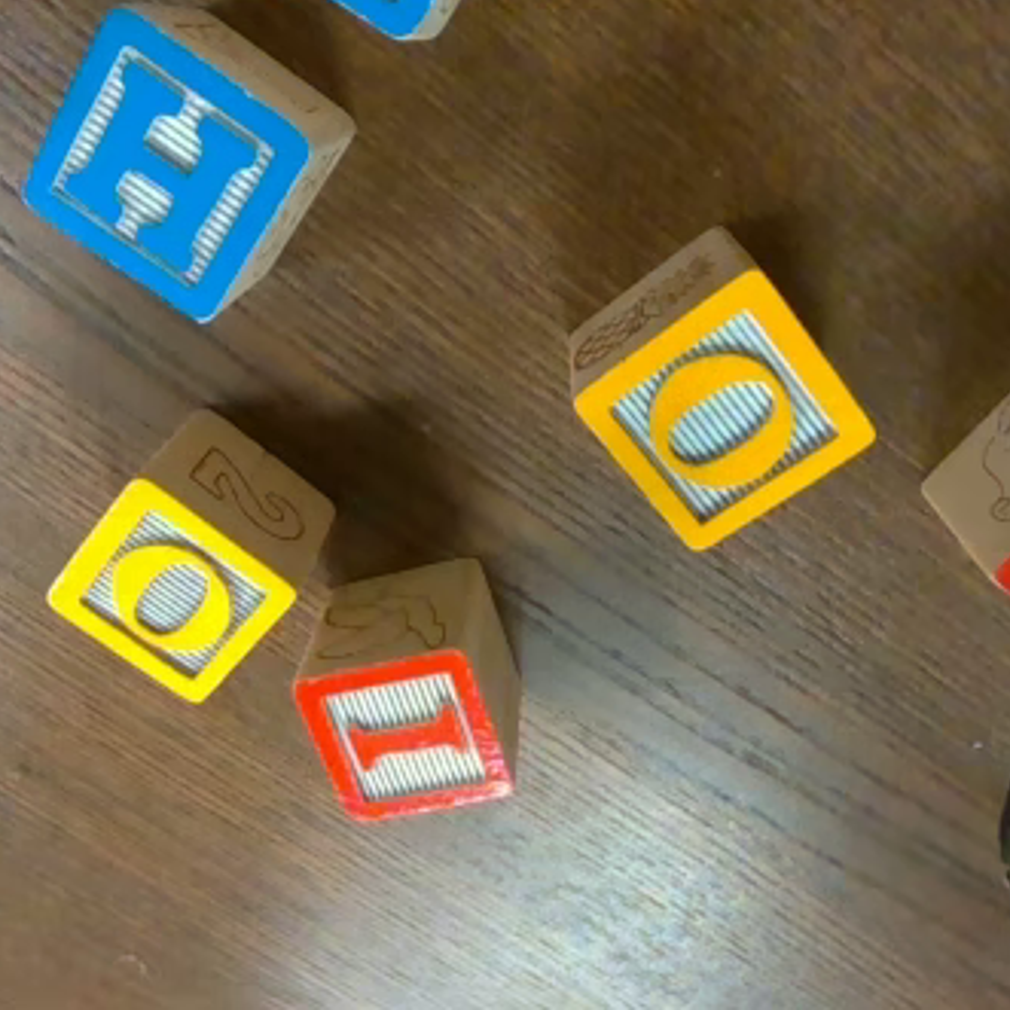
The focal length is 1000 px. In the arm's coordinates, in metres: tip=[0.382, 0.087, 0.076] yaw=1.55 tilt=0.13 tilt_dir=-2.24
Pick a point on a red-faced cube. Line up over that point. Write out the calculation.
Red-faced cube: at (410, 685)
Spot straight below the gripper: (502, 478)
Error right in the picture ~ -0.011 m
Error up in the picture ~ -0.024 m
Picture right, in the arm's axes = (cos(yaw), sin(yaw)) = (cos(1.55), sin(1.55)) = (0.021, 1.000)
Picture up, in the arm's axes = (-sin(yaw), cos(yaw)) = (-1.000, 0.021)
Move = error right * picture right + error up * picture up = -0.011 * (0.021, 1.000) + (-0.024) * (-1.000, 0.021) = (0.024, -0.012) m
New position = tip + move = (0.382, 0.087) + (0.024, -0.012) = (0.406, 0.075) m
Distance to move = sqrt(0.024**2 + (-0.012)**2) = 0.027 m
Lined up before the move (within 0.02 m)? 0.027 >= 0.02, so no
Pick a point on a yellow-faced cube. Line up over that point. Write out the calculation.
Yellow-faced cube: at (715, 404)
Spot straight below the gripper: (502, 478)
Error right in the picture ~ 0.030 m
Error up in the picture ~ 0.025 m
Picture right, in the arm's axes = (cos(yaw), sin(yaw)) = (cos(1.55), sin(1.55)) = (0.021, 1.000)
Picture up, in the arm's axes = (-sin(yaw), cos(yaw)) = (-1.000, 0.021)
Move = error right * picture right + error up * picture up = 0.030 * (0.021, 1.000) + 0.025 * (-1.000, 0.021) = (-0.024, 0.031) m
New position = tip + move = (0.382, 0.087) + (-0.024, 0.031) = (0.358, 0.118) m
Distance to move = sqrt((-0.024)**2 + 0.031**2) = 0.039 m
Lined up before the move (within 0.02 m)? 0.039 >= 0.02, so no
